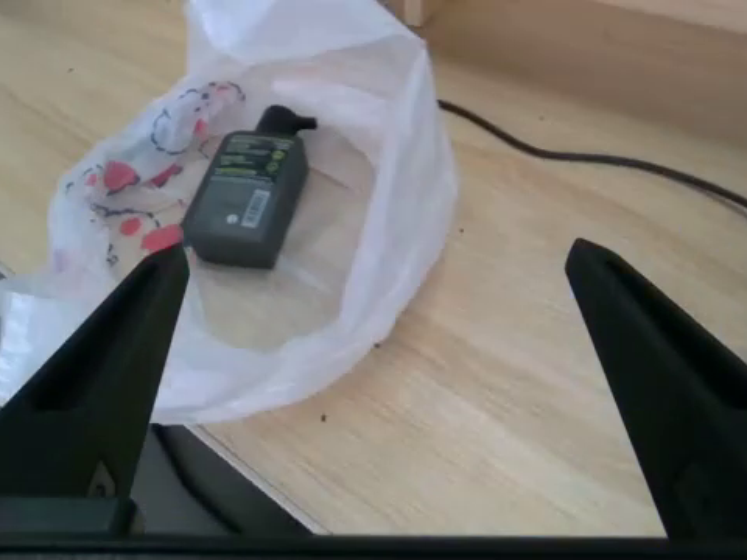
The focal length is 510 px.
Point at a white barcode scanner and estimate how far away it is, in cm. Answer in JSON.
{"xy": [240, 215], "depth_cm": 33.8}
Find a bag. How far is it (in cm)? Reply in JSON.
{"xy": [280, 325], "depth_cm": 32.5}
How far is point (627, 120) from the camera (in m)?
0.407
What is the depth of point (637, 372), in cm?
9.6
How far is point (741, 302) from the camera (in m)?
0.308
